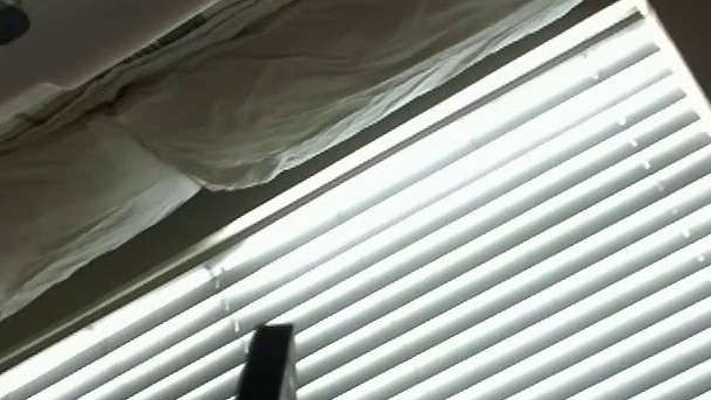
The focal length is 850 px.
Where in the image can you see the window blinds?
(527,303)

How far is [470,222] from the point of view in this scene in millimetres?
1415

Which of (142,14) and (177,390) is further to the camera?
(177,390)

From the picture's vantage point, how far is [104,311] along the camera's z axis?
1485 mm

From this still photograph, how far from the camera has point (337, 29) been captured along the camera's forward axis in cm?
103.8

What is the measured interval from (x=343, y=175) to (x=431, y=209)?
15.9 centimetres

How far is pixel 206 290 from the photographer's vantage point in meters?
1.451

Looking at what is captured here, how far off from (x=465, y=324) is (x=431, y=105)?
1.203 feet

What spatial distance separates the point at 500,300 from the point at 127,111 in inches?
26.79

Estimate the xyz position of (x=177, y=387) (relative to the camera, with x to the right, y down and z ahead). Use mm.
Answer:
(-299, 317, 1432)

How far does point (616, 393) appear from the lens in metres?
1.343

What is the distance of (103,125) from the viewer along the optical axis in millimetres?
1024

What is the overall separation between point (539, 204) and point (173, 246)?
62.3 cm

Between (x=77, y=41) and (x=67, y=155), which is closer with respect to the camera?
(x=77, y=41)

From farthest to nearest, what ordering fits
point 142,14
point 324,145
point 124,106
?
point 324,145, point 124,106, point 142,14

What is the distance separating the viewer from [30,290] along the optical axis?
3.843ft

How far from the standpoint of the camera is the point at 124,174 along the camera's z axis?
1.076 m

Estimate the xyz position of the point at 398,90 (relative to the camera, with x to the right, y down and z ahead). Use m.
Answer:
(0.057, -0.145, 1.141)
